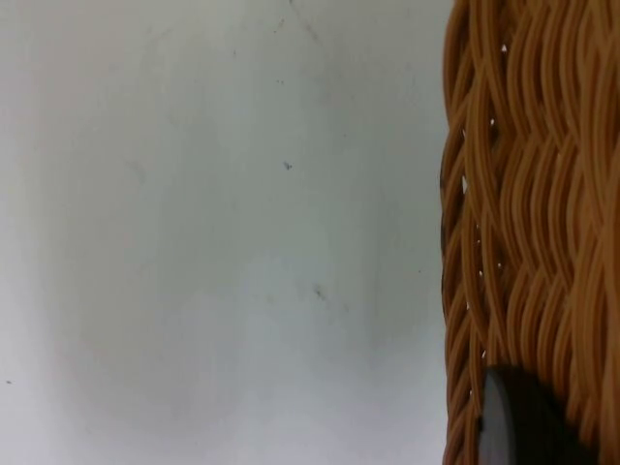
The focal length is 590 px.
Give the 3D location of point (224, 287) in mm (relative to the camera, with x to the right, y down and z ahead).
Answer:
(-37, 18, 245)

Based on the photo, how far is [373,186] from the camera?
0.896ft

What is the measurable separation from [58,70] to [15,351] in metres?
0.099

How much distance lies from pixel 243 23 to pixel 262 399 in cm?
15.6

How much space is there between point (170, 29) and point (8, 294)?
0.112 m

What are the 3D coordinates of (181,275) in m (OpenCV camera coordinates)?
(-0.052, 0.013, 0.236)

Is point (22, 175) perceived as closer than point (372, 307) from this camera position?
Yes

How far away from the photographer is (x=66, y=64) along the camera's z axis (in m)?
0.210

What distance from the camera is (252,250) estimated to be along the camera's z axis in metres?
0.249

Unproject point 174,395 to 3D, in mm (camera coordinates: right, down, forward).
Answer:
(-55, 61, 237)

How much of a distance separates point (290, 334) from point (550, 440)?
6.23 inches

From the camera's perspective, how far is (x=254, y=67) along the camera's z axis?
0.797 ft

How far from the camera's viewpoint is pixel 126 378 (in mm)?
228

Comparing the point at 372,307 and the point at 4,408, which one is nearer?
the point at 4,408

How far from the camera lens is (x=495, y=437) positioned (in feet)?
0.378

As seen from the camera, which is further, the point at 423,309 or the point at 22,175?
the point at 423,309

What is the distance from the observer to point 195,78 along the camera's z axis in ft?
0.765

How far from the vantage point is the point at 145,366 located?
0.231m

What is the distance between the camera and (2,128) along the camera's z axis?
0.201 meters

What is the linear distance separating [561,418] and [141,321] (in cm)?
15.8

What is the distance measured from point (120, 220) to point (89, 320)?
0.126ft
